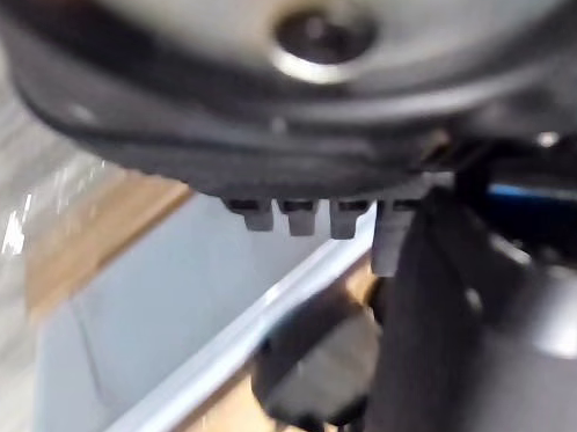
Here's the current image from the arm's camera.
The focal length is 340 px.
Distance between the spot at [314, 85] and the spot at [527, 9] please
(in cm) Format: JSON
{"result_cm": 2.7}
Estimate, in the real 3D scene, the distance from the spot at [220, 141] to the spot at [491, 68]. (in cm) Format: JSON
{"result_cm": 3.9}
4cm: is the spot at [220, 141] farther than that from the camera? Format: JSON
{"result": true}
distance from camera to the spot at [27, 90] in cm? Format: JSON
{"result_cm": 5.6}
Depth of the spot at [24, 87] from the viewer in cm? Format: JSON
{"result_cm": 5.5}
